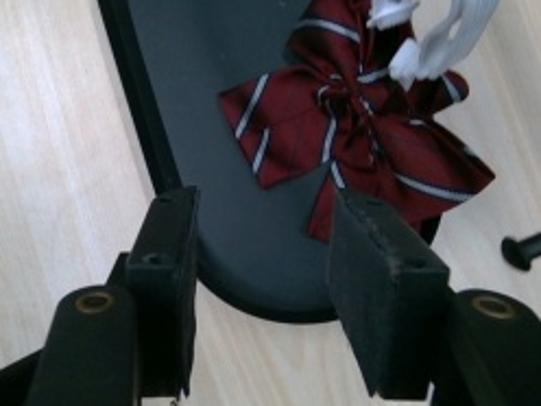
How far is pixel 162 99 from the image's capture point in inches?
11.15

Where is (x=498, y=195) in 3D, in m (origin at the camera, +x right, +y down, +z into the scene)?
(0.134, -0.005, 0.297)

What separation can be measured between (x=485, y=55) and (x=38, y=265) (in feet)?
0.988

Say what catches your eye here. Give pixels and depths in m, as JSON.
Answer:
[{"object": "bow", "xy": [350, 142], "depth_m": 0.270}]

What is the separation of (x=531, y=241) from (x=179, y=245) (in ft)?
0.265

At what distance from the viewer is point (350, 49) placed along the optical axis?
244 millimetres

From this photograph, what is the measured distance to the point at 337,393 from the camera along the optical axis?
29.0 cm

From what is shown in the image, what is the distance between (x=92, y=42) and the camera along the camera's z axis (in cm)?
28.6

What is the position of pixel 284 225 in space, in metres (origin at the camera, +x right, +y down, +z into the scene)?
(0.008, 0.013, 0.286)

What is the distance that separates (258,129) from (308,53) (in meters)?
0.051

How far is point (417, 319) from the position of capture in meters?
0.076

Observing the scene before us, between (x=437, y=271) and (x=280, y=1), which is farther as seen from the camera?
(x=280, y=1)

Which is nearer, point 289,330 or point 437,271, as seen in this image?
point 437,271

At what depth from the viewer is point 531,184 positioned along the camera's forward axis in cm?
29.8

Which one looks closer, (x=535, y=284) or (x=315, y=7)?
(x=315, y=7)

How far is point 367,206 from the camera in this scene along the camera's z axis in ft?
0.313

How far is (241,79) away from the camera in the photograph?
0.938 feet

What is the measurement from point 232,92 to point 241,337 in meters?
0.146
